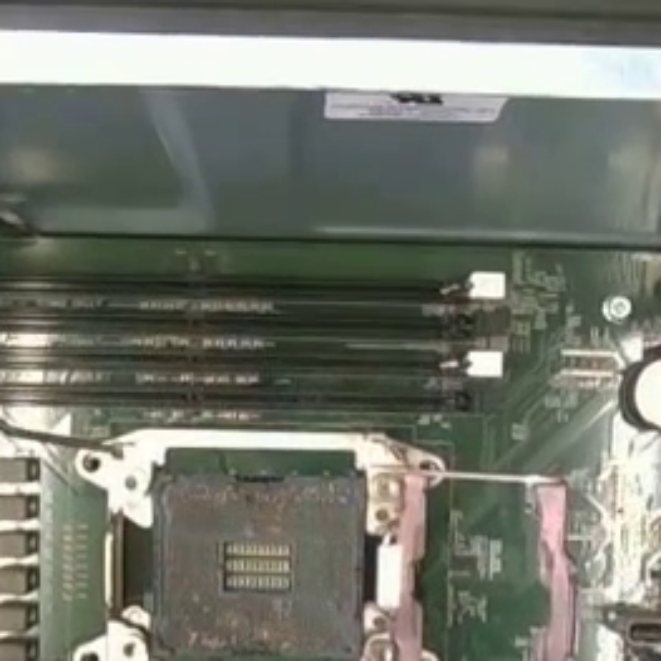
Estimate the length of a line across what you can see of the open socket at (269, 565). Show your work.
Real size ≈ 8.7 cm
Edges: (106, 561), (418, 569)
Apparent size = sqrt((418 - 106)^2 + (569 - 561)^2) = 312 px
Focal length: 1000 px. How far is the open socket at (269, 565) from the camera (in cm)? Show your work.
Distance = focal length * real size / apparent size = 1000 * 8.7 / 312 = 27.9 cm
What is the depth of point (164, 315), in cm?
27.9
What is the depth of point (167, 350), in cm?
27.9
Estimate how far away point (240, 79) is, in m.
0.130
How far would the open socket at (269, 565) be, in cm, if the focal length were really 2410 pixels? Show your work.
Distance = focal length * real size / apparent size = 2410 * 8.7 / 312 = 67.2 cm
